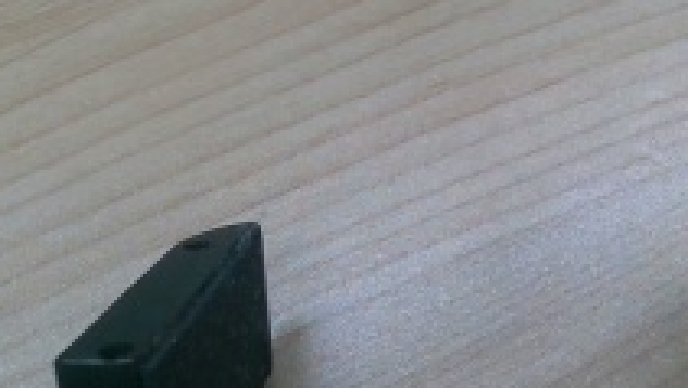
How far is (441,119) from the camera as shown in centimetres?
12.8

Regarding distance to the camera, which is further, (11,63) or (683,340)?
(11,63)

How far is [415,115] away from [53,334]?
0.07m

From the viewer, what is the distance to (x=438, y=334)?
0.351 feet

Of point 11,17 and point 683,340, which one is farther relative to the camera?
point 11,17

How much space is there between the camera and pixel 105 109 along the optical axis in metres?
0.14

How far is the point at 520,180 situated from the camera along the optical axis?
0.12 metres

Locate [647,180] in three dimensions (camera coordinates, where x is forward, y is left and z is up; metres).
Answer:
(0.117, -0.052, 0.002)

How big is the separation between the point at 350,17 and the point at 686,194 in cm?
7.3

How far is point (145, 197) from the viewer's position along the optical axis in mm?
129

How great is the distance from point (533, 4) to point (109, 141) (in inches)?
3.35

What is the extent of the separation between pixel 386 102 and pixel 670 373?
68mm

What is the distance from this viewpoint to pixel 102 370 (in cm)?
6.7

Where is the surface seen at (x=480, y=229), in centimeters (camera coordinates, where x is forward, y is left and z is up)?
(11.5, -2.3, -0.6)

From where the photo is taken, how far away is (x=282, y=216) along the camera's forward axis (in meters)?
0.12

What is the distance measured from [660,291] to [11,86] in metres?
0.13

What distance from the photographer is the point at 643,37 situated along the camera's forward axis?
13.2 centimetres

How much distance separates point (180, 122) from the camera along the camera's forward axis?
137mm

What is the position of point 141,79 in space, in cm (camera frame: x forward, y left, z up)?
(14.4, 3.8, 2.2)
